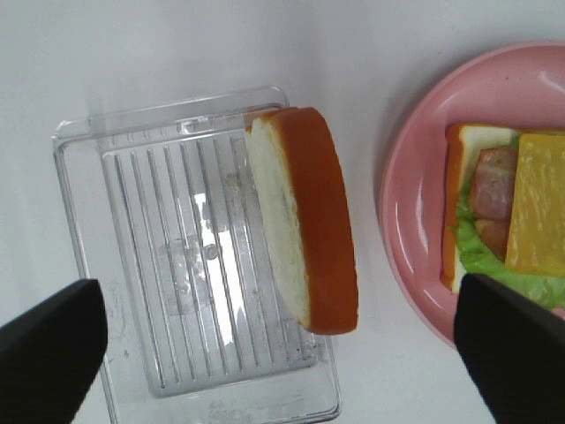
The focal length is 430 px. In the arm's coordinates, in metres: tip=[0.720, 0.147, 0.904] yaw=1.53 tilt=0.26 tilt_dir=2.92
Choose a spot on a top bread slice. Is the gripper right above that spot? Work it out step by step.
Top bread slice: at (300, 221)
Where the gripper would land: (264, 218)
Error right in the picture ≈ 0.009 m
Error up in the picture ≈ 0.017 m
Picture right, in the arm's axes = (cos(yaw), sin(yaw)) = (cos(1.53), sin(1.53)) = (0.041, 0.999)
Picture up, in the arm's axes = (-sin(yaw), cos(yaw)) = (-0.999, 0.041)
Move = error right × picture right + error up × picture up = 0.009 × (0.041, 0.999) + 0.017 × (-0.999, 0.041) = (-0.017, 0.010) m
New position = tip + move = (0.720, 0.147) + (-0.017, 0.010) = (0.703, 0.157) m
Distance to move = √((-0.017)² + 0.010²) = 0.01972 m
Lined up (within 0.02 m)? 0.01972 < 0.02, so yes
